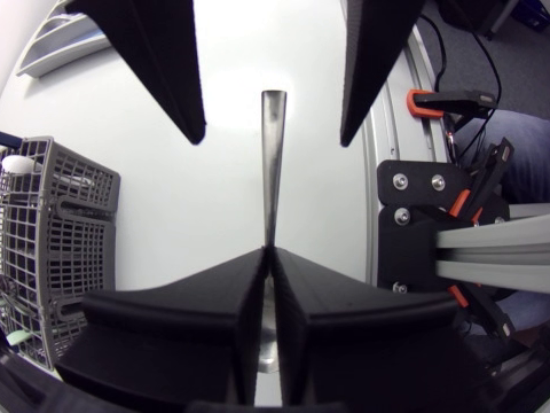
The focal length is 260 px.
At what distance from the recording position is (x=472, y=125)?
240mm

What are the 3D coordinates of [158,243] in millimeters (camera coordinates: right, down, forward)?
(-126, 42, 261)

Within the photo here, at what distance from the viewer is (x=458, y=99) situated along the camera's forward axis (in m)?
0.188

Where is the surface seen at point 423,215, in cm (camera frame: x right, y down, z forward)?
(11.8, 0.9, 18.4)

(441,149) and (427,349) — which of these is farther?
(441,149)

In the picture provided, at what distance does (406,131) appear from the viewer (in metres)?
0.217

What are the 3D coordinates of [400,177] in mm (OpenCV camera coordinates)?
(107, -23, 202)

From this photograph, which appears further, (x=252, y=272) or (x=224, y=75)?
(x=224, y=75)

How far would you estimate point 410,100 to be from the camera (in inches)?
8.33

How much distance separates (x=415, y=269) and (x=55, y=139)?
0.496 metres

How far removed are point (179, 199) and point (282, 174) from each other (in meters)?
0.113

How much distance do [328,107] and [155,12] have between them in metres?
0.234

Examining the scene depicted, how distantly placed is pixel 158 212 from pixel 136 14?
237 mm

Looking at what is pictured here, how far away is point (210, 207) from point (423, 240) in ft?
0.654

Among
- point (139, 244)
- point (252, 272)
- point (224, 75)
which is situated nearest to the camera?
point (252, 272)

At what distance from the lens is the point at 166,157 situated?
0.899 ft

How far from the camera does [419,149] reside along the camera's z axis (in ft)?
0.703

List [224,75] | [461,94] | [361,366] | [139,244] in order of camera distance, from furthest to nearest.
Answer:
[224,75]
[139,244]
[461,94]
[361,366]

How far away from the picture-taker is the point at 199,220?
0.261 m

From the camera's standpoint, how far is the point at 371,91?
7.8 cm

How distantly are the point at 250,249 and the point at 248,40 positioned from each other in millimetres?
261

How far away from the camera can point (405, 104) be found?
221 mm
